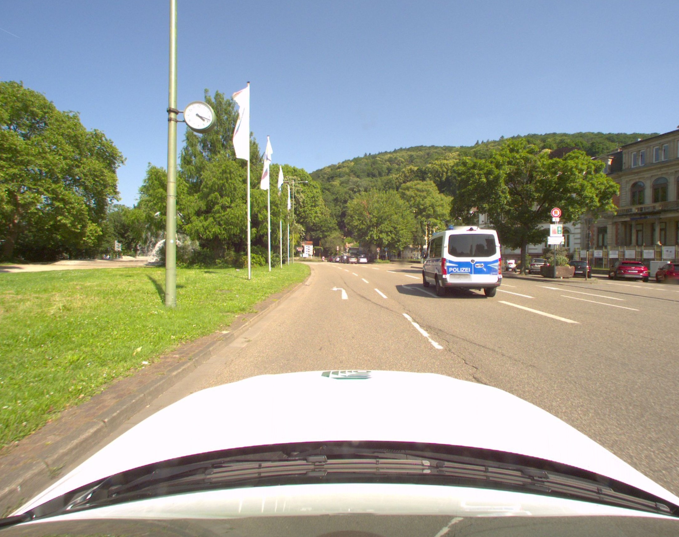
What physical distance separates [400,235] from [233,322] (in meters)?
57.1

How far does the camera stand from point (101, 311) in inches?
254

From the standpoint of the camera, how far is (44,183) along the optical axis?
99.9ft

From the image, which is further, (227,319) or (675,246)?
(675,246)

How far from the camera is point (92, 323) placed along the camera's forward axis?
554cm

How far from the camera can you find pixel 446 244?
10.0 m

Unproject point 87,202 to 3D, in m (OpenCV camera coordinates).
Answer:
(-31.97, -8.36, 38.82)

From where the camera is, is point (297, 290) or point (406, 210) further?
point (406, 210)

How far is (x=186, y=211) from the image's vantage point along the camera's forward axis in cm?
2616

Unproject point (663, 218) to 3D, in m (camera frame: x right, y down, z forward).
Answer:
(31.92, -4.90, 29.64)

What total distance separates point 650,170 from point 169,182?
142 ft

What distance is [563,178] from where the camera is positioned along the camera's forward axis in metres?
19.3

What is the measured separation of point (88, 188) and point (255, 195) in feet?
108

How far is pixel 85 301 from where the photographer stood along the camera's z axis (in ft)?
22.5

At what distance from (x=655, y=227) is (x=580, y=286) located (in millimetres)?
25606

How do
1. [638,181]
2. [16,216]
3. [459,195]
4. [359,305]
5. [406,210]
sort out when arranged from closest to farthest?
[359,305] < [459,195] < [638,181] < [16,216] < [406,210]

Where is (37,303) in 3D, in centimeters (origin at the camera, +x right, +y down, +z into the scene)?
(-626, 71, 644)

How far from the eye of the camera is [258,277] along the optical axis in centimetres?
1735

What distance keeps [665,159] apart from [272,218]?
38.8 metres

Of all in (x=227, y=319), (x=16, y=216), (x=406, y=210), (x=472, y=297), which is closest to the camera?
(x=227, y=319)

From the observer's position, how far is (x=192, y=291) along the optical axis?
9959 mm

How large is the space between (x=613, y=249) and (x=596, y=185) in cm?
1426

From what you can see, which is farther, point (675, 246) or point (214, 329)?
point (675, 246)
